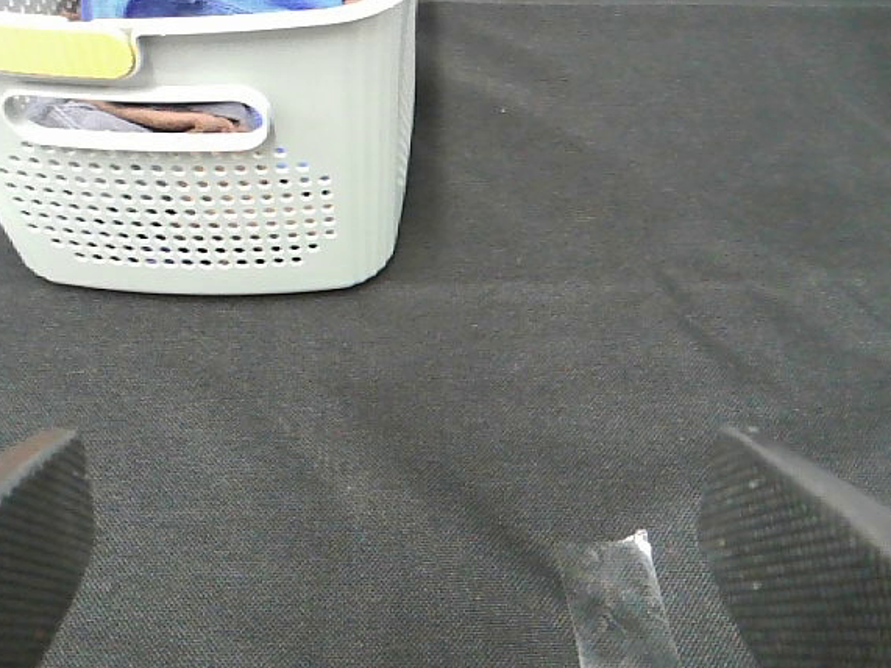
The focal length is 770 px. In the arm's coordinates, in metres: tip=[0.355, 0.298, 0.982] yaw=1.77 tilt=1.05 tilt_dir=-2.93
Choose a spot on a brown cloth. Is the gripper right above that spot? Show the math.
Brown cloth: at (161, 117)
Going straight down, the gripper lands: below the picture
Gap right in the picture ≈ -0.122 m
Gap up in the picture ≈ 0.269 m
Picture right, in the arm's axes = (cos(yaw), sin(yaw)) = (cos(1.77), sin(1.77)) = (-0.198, 0.980)
Picture up, in the arm's axes = (-sin(yaw), cos(yaw)) = (-0.980, -0.198)
Move = gap right × picture right + gap up × picture up = -0.122 × (-0.198, 0.980) + 0.269 × (-0.980, -0.198) = (-0.239, -0.173) m
New position = tip + move = (0.355, 0.298) + (-0.239, -0.173) = (0.116, 0.125) m
Length of the move = √((-0.239)² + (-0.173)²) = 0.295 m
Lined up (within 0.02 m)? 0.295 ≥ 0.02, so no
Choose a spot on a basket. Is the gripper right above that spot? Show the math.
Basket: at (198, 206)
Going straight down, the gripper lands: below the picture
Gap right in the picture ≈ -0.103 m
Gap up in the picture ≈ 0.233 m
Picture right, in the arm's axes = (cos(yaw), sin(yaw)) = (cos(1.77), sin(1.77)) = (-0.198, 0.980)
Picture up, in the arm's axes = (-sin(yaw), cos(yaw)) = (-0.980, -0.198)
Move = gap right × picture right + gap up × picture up = -0.103 × (-0.198, 0.980) + 0.233 × (-0.980, -0.198) = (-0.208, -0.147) m
New position = tip + move = (0.355, 0.298) + (-0.208, -0.147) = (0.147, 0.151) m
Length of the move = √((-0.208)² + (-0.147)²) = 0.255 m
Lined up (within 0.02 m)? 0.255 ≥ 0.02, so no
